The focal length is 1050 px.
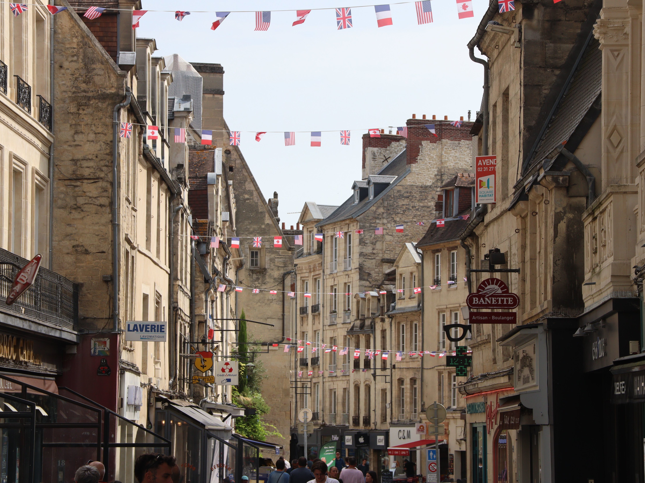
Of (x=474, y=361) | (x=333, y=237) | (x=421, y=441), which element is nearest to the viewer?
(x=474, y=361)

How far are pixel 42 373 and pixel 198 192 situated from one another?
21836 mm

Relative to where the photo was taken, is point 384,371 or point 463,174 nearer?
point 463,174

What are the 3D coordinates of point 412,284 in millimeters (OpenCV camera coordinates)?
(4102, 1964, 47796)

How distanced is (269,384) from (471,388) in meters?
29.8

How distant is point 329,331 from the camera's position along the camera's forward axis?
59.1 m

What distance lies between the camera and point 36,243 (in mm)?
18172

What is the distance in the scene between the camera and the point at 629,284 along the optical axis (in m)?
11.6

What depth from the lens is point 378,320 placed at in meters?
52.0

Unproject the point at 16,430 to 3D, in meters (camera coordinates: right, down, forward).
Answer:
(-2.61, 1.62, 9.05)

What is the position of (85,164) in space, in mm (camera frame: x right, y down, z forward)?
(-4236, -1375, 18930)

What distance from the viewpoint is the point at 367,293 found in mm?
52132

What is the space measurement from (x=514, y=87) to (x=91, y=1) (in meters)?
9.23

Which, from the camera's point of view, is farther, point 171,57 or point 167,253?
point 171,57

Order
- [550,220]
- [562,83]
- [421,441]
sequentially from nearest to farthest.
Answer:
[550,220] → [562,83] → [421,441]

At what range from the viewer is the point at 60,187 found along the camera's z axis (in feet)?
62.0

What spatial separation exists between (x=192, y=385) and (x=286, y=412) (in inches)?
784

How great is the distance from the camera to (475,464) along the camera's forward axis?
23771mm

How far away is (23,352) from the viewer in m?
15.6

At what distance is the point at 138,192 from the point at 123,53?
3.57 meters

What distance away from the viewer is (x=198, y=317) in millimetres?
33771

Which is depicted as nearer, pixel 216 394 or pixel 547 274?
pixel 547 274

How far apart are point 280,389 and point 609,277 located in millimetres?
41025
